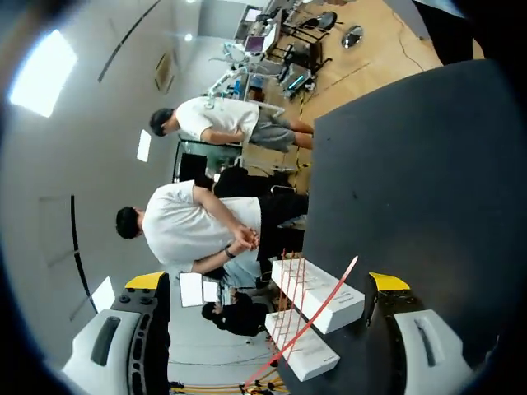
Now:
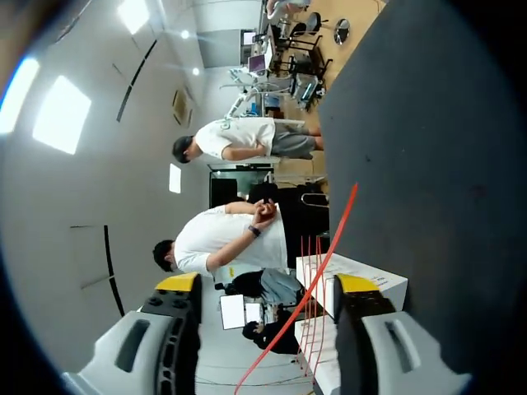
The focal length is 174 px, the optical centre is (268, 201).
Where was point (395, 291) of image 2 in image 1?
[358, 306]
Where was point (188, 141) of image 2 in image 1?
[168, 114]
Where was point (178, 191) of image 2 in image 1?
[145, 159]
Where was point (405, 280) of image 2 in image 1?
[363, 299]
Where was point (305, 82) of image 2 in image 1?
[297, 73]
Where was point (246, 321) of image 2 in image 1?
[204, 299]
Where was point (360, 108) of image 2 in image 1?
[362, 148]
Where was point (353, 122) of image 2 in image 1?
[351, 156]
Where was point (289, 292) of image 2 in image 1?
[250, 278]
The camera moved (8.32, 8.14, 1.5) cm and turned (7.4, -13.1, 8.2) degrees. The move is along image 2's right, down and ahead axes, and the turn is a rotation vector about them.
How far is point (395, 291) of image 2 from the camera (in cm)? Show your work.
Same point in image 1: (358, 306)
Lens distortion: too large to triangulate
Estimated depth ~ 18.0 cm
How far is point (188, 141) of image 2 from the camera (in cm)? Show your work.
Same point in image 1: (168, 114)
Lens distortion: too large to triangulate
Estimated depth ~ 129.9 cm
